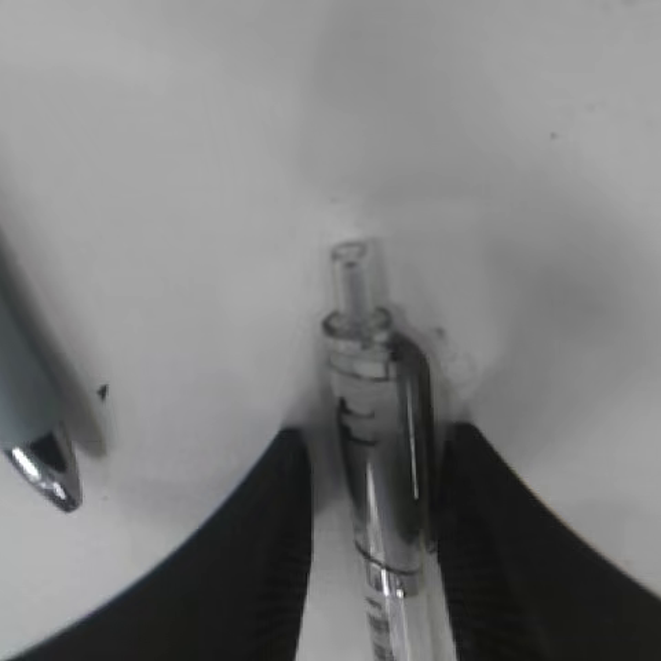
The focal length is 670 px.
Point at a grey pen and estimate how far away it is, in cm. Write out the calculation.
Position in the image: (379, 384)
Endpoints: (343, 457), (430, 445)
Size in pixels = sqrt((430 - 343)^2 + (457 - 445)^2) = 88 px
Physical size: about 1.5 cm
Distance from the camera = focal length * physical size / size in pixels = 670 * 1.5 / 88 = 11.4 cm
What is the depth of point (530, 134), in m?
0.096
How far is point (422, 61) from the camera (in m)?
0.092
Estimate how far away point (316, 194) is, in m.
0.099
